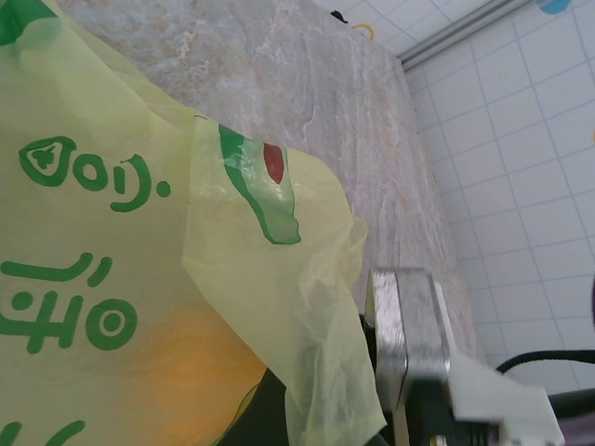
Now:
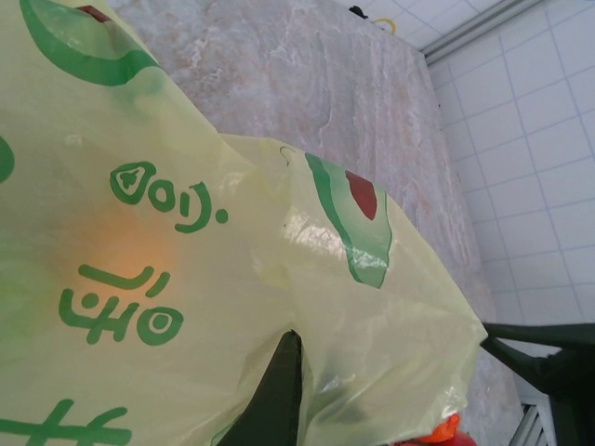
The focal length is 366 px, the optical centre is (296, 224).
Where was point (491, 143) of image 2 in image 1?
[464, 146]
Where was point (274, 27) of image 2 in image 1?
[260, 25]
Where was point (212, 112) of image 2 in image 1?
[200, 102]
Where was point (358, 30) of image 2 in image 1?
[339, 33]
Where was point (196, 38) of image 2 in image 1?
[184, 30]
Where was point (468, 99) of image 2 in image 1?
[442, 104]
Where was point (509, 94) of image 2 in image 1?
[481, 100]
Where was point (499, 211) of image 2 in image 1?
[473, 211]
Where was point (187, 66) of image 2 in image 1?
[175, 56]
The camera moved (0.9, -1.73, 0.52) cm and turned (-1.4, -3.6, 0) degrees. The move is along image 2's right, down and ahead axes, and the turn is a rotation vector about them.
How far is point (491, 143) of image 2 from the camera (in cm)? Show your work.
In image 1: (464, 146)
Lens distortion: small
Without the rotation = (464, 146) rotated by (1.4, 3.6, 0) degrees = (494, 134)
Disparity in y = 134 - 143 = -9 px, too small to triangulate
Depth by eye ≈ 69.8 cm
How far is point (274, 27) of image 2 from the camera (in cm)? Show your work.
In image 1: (260, 25)
Lens distortion: small
Without the rotation = (260, 25) rotated by (1.4, 3.6, 0) degrees = (283, 14)
Disparity in y = 14 - 27 = -13 px
Pixels from centre = 14 - 224 = -210 px
Depth = (focal length · move down - pixels from centre · move ahead) / disparity = (366 · (-1.73) - (-210) · 0.52) / (-13) = (-633.18 - (-109.2)) / (-13) = -523.98 / (-13) = 40.3 cm
